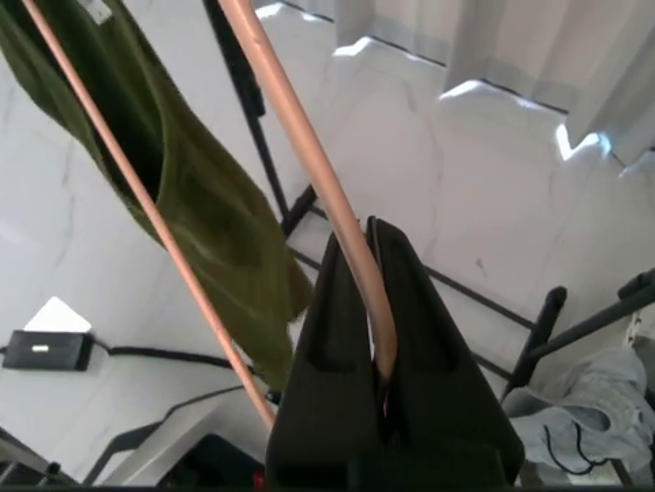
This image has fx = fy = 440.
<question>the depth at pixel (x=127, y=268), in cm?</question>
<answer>127.6 cm</answer>
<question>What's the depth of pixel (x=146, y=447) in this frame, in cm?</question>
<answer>83.0 cm</answer>
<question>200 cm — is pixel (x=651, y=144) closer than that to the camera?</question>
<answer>yep</answer>
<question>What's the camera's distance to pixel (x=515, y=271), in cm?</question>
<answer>118.9 cm</answer>
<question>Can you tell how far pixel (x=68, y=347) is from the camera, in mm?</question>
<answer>1142 mm</answer>
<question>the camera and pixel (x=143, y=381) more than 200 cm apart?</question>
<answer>nope</answer>
